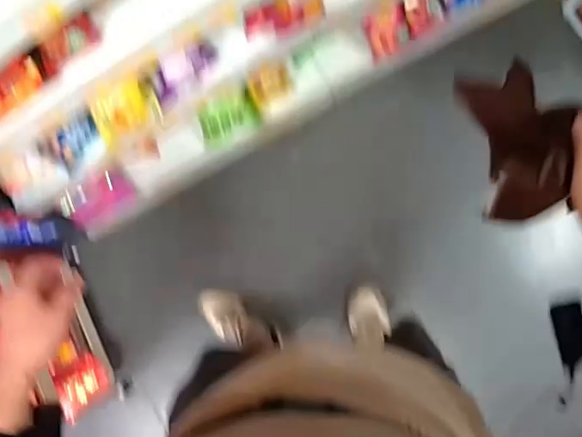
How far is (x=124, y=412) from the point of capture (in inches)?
57.65

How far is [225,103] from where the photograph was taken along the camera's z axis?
1250 mm

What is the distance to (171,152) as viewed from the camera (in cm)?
136.1

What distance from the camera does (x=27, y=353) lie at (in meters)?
0.43

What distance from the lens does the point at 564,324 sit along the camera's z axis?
1.481ft

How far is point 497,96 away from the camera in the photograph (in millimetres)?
661
